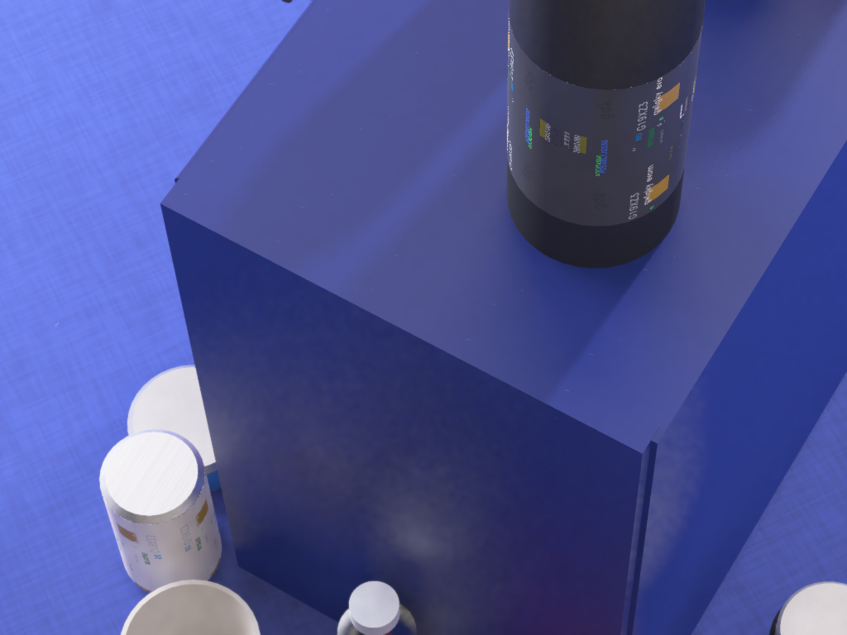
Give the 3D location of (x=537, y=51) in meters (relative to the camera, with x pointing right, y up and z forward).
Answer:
(0.050, 0.118, 1.101)

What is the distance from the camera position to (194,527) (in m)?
1.571

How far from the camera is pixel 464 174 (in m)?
1.266

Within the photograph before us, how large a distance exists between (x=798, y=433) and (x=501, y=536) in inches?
13.66

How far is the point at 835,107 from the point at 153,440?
511 mm

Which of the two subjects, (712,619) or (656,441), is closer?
(656,441)

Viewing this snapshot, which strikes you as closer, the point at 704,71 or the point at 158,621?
the point at 704,71

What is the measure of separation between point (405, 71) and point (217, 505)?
0.475 m

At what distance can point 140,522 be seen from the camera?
60.68 inches

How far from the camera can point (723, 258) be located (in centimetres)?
123.8

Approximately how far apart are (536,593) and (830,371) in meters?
0.337

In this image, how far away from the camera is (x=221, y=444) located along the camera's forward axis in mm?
1489

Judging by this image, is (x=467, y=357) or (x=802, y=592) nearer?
(x=467, y=357)

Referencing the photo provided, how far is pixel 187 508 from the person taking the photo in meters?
1.545

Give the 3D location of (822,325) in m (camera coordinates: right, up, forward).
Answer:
(0.242, -0.005, 1.505)

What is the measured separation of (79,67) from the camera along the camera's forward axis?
1858 millimetres

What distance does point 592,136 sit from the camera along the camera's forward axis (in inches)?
44.68
